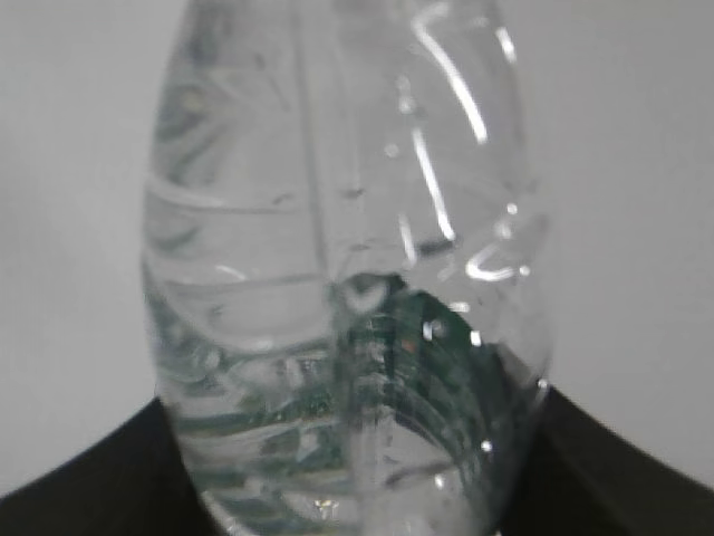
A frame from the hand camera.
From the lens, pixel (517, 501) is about 9.2 centimetres away.
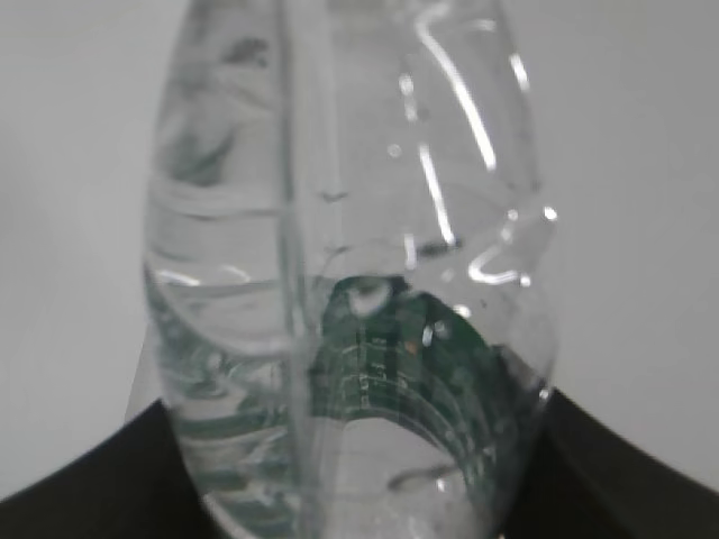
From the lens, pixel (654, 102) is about 21.5 centimetres away.
